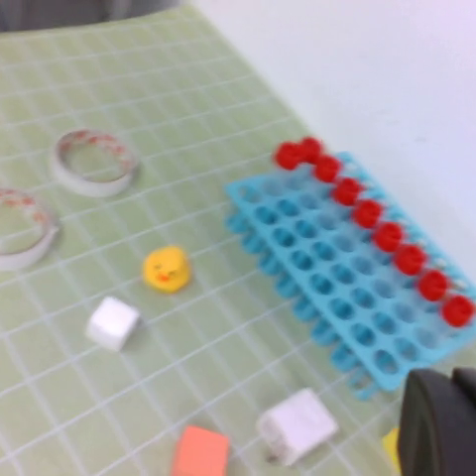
Operator: For the red cap at pixel x=458, y=309, is its width over 1 cm?
Robot: Yes
Operator: Determine whether the orange cube at pixel x=202, y=448 or the red cap at pixel x=458, y=309 is closer to the camera.
Robot: The orange cube
